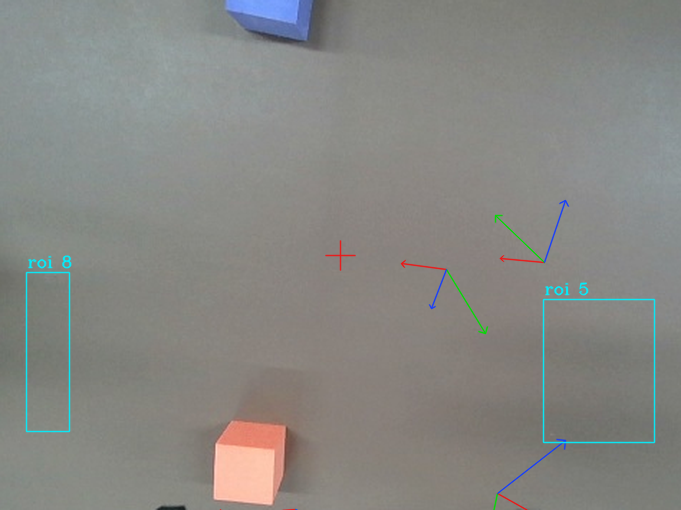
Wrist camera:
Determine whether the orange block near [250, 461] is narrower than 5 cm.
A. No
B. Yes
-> A. No
